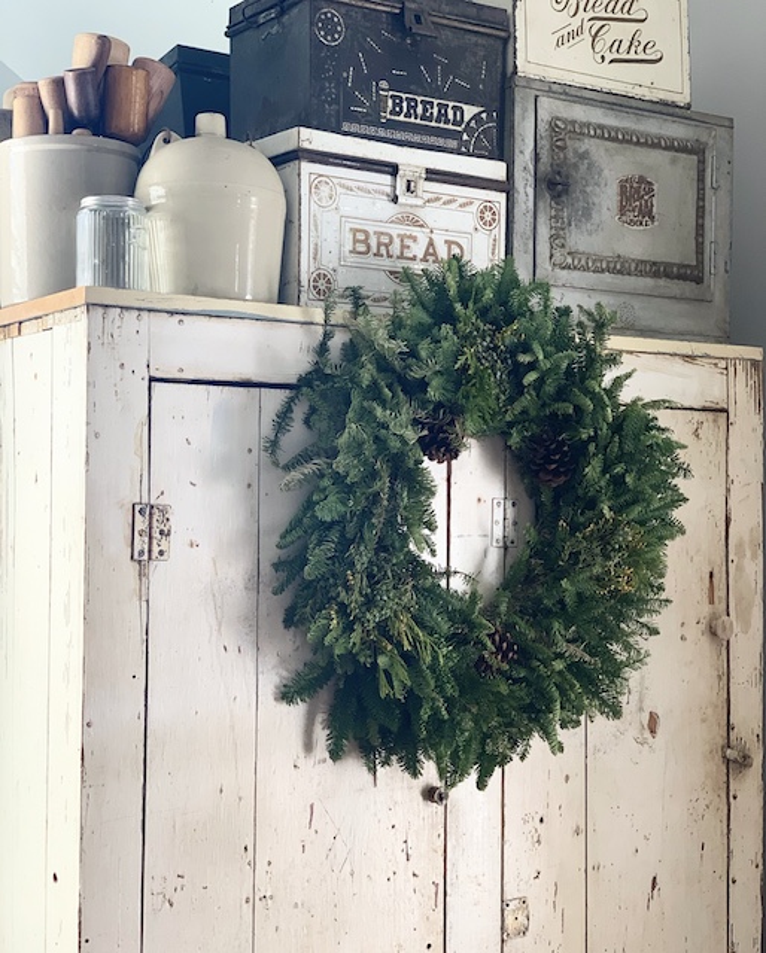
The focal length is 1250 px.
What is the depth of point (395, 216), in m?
1.704
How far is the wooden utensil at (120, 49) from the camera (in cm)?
173.8
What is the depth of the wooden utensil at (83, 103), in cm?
169.0
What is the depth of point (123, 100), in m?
1.712
